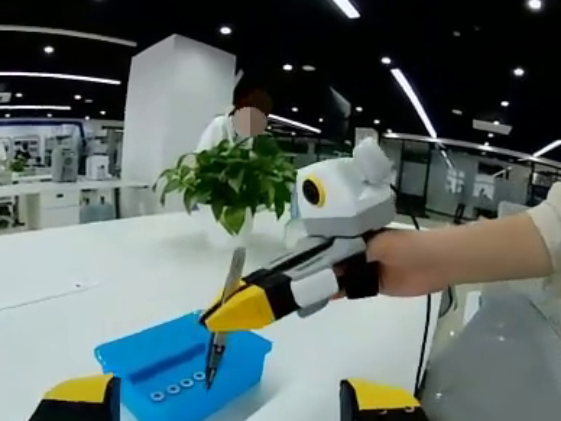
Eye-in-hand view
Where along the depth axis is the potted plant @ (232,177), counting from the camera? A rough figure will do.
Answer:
From the lens, the potted plant @ (232,177) is about 75 centimetres away.
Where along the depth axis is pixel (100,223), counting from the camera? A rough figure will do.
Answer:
From the lens, pixel (100,223) is about 102 centimetres away.
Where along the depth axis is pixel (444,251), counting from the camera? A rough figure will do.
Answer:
From the lens, pixel (444,251) is about 23 centimetres away.
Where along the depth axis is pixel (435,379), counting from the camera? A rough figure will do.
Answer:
From the lens, pixel (435,379) is about 31 centimetres away.
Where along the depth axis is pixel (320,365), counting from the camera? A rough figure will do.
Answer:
From the lens, pixel (320,365) is about 37 centimetres away.
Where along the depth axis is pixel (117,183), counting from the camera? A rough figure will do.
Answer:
From the lens, pixel (117,183) is about 278 centimetres away.
